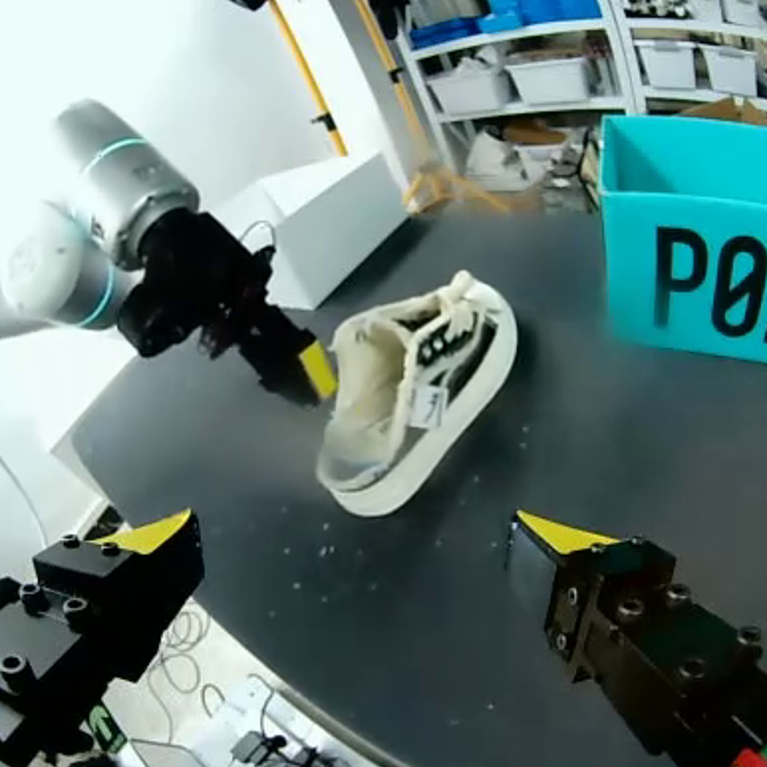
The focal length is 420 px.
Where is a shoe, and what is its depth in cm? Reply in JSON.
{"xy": [406, 420], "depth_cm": 31.3}
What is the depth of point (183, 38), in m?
1.297
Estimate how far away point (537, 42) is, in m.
1.574
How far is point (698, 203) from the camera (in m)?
0.215
